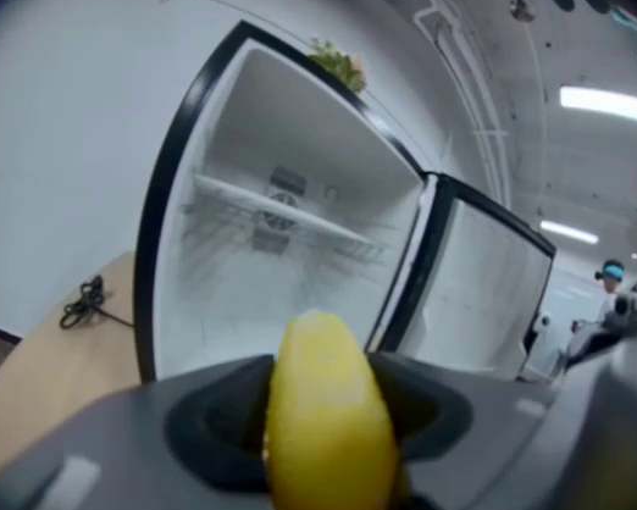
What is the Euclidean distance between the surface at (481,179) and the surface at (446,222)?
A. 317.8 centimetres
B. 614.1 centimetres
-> A. 317.8 centimetres
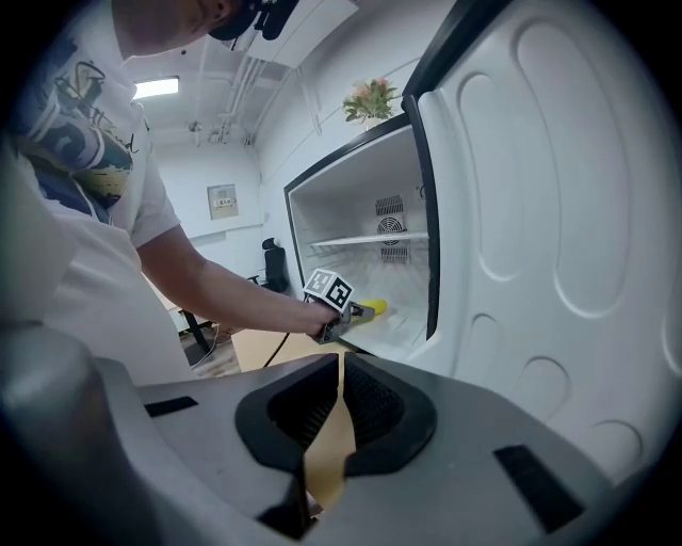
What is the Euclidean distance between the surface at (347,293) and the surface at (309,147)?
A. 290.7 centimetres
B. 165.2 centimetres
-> B. 165.2 centimetres
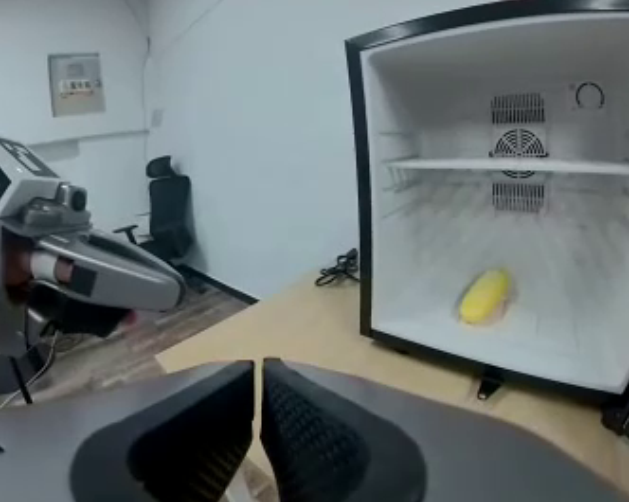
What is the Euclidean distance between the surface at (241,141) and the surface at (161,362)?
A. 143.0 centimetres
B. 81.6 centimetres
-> A. 143.0 centimetres
